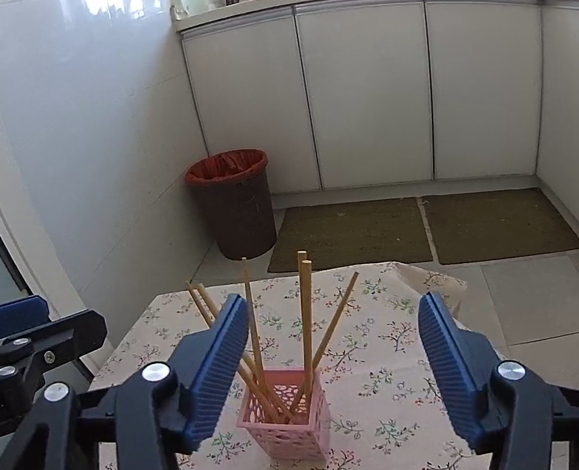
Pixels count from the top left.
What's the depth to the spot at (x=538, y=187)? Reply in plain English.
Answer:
1142 mm.
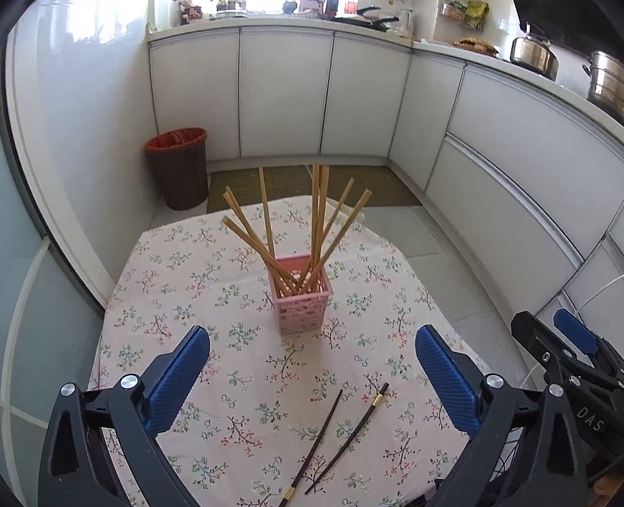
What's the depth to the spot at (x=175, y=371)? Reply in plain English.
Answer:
76 mm.
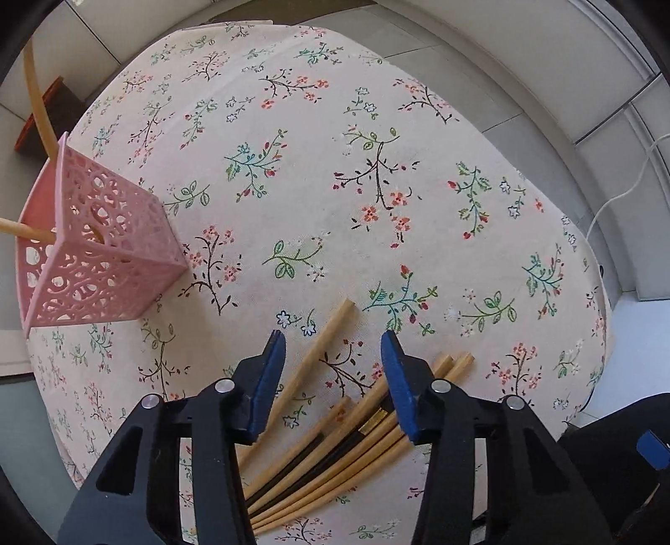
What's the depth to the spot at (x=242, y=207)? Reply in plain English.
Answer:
153 mm.
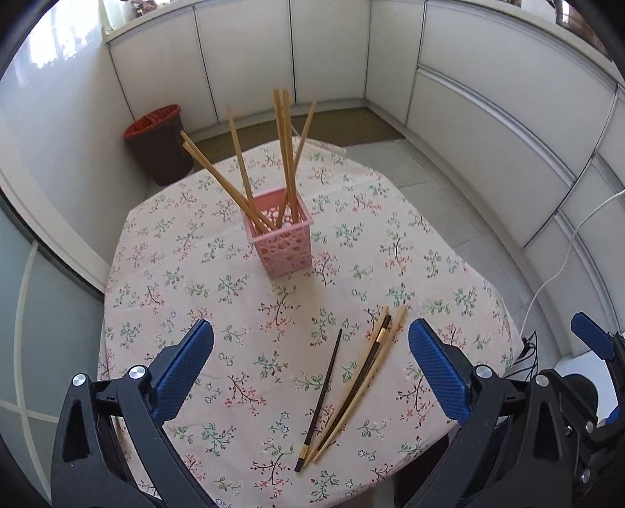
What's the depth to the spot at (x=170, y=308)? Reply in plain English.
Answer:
321 mm.
